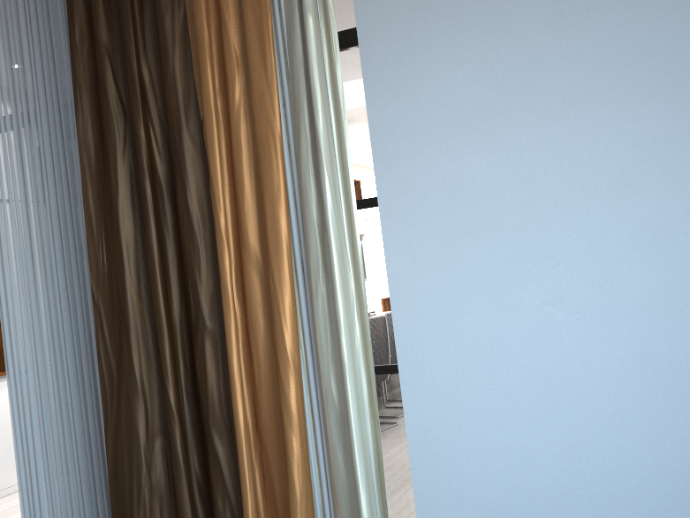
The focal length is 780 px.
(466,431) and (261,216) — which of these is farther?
(261,216)

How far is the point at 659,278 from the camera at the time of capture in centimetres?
186

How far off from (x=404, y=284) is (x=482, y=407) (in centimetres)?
39

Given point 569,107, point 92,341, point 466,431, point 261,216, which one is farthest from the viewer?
point 92,341

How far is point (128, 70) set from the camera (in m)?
2.30

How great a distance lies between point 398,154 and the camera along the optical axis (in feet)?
6.98

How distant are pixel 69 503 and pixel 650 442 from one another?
1804 millimetres

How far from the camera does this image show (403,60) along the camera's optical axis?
2116 mm

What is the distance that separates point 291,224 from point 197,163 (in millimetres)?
344

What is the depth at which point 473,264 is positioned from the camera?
205cm

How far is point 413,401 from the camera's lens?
213 centimetres

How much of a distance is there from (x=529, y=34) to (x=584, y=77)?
180 millimetres

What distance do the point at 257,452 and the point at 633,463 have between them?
3.33 ft

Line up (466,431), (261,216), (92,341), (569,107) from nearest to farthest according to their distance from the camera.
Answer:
(569,107) → (466,431) → (261,216) → (92,341)

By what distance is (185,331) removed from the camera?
2.33 meters

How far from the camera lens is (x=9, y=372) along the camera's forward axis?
265cm

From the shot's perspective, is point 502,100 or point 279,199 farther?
point 279,199

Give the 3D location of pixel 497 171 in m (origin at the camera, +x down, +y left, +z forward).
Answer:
(-0.23, -0.40, 2.02)

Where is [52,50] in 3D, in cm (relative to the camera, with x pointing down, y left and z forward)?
(-67, 94, 257)

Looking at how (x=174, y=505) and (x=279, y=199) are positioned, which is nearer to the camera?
(x=279, y=199)

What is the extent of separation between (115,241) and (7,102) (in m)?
0.73

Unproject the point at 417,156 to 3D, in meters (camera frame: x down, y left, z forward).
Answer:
(-0.28, -0.20, 2.11)

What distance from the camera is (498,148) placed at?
202 cm
